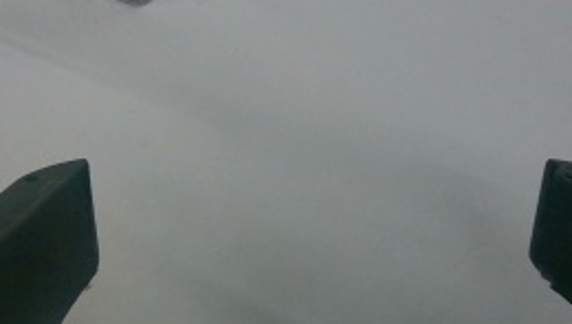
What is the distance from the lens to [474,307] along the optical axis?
0.414 feet

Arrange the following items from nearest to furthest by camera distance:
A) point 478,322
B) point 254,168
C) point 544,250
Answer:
point 544,250 < point 478,322 < point 254,168

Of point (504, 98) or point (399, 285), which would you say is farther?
point (504, 98)

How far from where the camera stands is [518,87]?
159 millimetres

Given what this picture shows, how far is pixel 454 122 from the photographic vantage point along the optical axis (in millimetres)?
154

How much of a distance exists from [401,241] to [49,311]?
0.09 metres

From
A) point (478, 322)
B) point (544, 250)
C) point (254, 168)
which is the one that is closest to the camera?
point (544, 250)

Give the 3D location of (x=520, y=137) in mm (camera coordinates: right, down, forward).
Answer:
(72, -8, 150)

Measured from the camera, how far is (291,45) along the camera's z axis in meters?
0.17

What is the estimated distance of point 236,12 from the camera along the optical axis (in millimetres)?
183

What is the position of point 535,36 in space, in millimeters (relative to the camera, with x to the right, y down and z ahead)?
(87, -44, 169)

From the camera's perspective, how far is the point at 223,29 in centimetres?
17.9

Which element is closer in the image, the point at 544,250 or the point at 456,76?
the point at 544,250

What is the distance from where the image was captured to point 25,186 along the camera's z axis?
0.08 metres

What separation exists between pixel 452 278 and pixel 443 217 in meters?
0.02

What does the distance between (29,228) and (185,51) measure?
0.12 m

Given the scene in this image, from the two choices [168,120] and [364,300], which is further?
[168,120]

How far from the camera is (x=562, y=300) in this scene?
12.6 cm

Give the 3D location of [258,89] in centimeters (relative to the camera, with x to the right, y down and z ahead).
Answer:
(-1.0, -2.5, 16.4)

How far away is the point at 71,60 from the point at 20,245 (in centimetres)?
12.5

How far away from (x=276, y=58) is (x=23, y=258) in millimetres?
120

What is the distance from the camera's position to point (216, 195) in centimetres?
14.5

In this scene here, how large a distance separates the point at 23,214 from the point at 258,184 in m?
0.08
